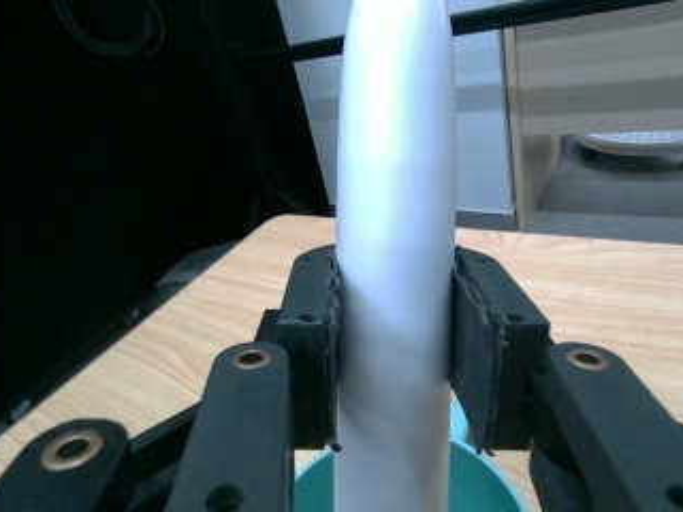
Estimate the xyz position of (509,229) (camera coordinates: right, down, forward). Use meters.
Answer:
(0.550, -0.087, 1.505)

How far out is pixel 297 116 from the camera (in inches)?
59.70

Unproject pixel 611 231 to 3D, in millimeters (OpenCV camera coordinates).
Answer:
(824, -75, 1388)

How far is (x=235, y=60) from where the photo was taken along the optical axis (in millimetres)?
1296

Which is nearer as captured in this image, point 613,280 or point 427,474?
point 427,474

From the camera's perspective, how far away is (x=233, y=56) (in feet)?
4.217

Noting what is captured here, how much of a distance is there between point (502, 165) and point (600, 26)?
0.434 metres

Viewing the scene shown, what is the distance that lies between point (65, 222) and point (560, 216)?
4.705ft

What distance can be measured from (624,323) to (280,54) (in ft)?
3.987

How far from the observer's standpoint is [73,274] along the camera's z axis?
107.7 centimetres

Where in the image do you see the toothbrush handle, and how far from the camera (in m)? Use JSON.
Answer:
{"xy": [393, 265], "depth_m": 0.088}

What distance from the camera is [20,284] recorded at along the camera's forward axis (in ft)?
3.234

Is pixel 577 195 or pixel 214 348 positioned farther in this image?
pixel 577 195

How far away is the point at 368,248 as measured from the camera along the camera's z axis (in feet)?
0.292

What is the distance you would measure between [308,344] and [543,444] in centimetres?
3.9

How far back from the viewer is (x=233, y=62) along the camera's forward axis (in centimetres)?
129.3

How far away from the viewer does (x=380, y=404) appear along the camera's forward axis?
0.295 ft

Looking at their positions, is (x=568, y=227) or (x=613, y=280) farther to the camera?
(x=568, y=227)
